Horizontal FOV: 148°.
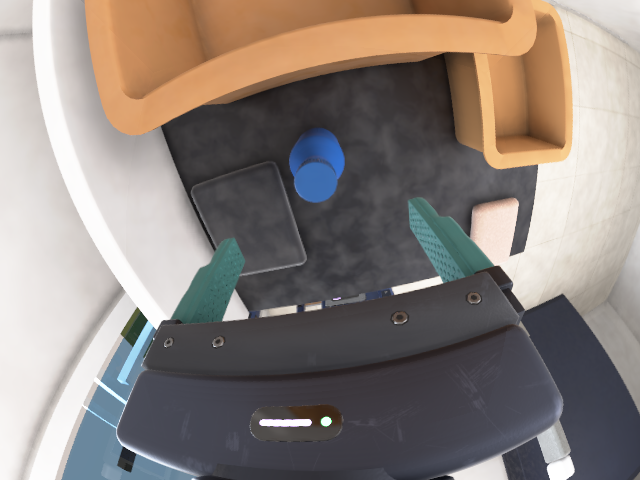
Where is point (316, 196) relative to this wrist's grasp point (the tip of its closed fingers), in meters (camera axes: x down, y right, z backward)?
(-0.038, -0.004, -0.090)

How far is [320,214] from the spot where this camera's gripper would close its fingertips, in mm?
323

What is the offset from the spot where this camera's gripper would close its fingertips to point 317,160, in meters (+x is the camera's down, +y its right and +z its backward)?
(-0.071, -0.003, -0.076)

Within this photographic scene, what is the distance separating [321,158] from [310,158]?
0.036 ft

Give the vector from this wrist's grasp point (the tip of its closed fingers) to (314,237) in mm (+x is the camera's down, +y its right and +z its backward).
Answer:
(0, -12, -347)

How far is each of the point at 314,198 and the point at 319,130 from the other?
0.158 metres

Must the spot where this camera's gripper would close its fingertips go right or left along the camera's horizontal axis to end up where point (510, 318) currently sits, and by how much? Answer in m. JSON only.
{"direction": "right", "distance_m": 0.045}

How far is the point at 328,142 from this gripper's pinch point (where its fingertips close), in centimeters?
17.5

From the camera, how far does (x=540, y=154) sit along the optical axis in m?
0.276

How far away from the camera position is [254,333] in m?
0.064

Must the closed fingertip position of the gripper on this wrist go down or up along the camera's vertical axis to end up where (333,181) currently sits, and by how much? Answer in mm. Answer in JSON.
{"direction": "up", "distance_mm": 52}

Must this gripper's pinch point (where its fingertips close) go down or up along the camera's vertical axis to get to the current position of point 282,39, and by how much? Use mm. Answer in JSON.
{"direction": "up", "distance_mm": 139}

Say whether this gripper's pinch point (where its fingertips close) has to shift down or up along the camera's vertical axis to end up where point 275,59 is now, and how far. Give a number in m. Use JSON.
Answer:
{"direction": "up", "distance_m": 0.125}

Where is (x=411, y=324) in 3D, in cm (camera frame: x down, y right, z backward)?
(2.0, 2.2, -5.4)

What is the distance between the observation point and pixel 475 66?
22.5cm

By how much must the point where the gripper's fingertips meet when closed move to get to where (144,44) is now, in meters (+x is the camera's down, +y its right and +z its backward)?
(-0.204, -0.188, -0.004)

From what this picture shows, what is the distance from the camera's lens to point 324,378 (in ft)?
0.155

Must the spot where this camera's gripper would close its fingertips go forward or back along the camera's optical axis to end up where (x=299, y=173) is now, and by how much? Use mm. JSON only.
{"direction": "forward", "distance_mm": 78}

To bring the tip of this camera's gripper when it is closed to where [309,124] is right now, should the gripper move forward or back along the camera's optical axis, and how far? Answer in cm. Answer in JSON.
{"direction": "forward", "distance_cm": 23.2}
